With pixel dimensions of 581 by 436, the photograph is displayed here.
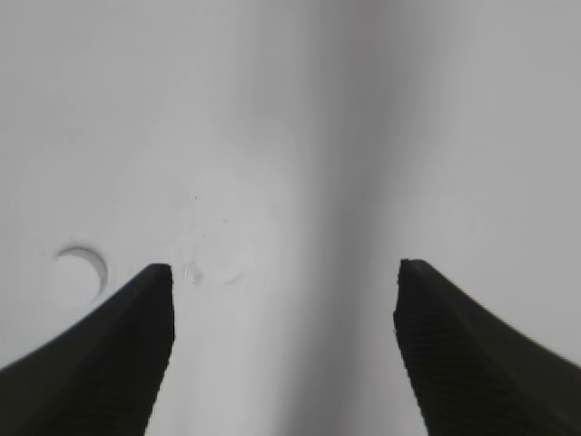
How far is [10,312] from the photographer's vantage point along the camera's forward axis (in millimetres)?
324

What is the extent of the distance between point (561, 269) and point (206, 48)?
11.04 inches

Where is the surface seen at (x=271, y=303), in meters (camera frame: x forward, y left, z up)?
(0.318, 0.015, -0.073)

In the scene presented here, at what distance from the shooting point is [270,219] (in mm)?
306

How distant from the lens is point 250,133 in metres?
0.295

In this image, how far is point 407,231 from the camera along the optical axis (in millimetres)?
306

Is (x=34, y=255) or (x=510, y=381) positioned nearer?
(x=510, y=381)

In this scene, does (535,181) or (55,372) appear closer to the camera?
(55,372)

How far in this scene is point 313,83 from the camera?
0.288m

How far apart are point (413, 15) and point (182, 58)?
147 millimetres

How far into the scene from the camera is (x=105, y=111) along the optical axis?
0.294 meters

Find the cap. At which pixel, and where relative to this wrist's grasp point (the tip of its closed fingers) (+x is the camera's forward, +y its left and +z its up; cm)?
(82, 271), offset (19.5, 14.7, -2.4)

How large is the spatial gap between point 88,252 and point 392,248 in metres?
0.212

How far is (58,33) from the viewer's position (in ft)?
0.934

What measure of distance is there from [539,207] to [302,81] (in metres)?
0.179

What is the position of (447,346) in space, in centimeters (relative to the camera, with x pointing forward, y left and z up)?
(9.1, -3.1, -2.9)

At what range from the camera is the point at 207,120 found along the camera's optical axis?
29.4cm

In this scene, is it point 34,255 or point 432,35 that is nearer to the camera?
point 432,35
